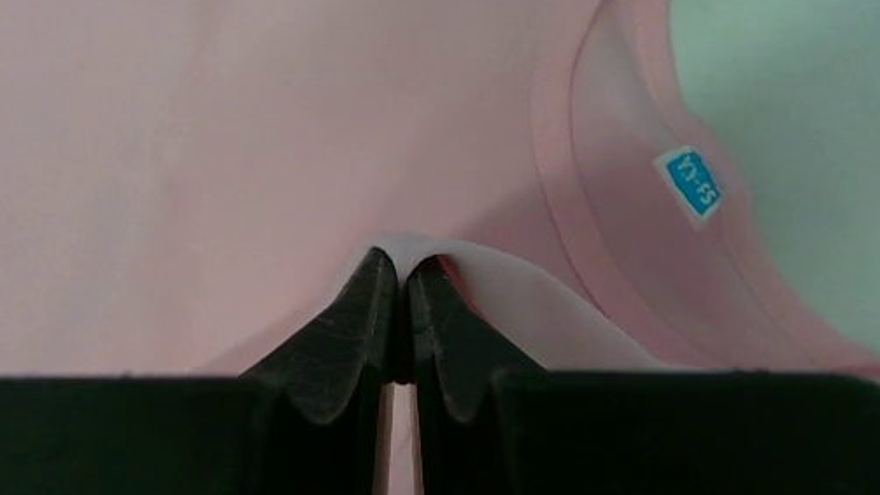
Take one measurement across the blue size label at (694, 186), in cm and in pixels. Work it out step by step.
Real span ≈ 2.6 cm
Edge pixels: (672, 151), (712, 213)
Span in pixels = √((712 − 672)² + (213 − 151)²) = 74 px
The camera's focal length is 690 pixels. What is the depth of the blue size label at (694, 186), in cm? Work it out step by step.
Depth = focal length × real span / span in pixels = 690 × 2.6 / 74 = 24.2 cm
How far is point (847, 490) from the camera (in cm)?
2.9
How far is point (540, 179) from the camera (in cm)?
25.4
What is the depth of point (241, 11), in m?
0.28
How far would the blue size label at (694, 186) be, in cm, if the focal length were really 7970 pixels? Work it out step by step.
Depth = focal length × real span / span in pixels = 7970 × 2.6 / 74 = 280.0 cm
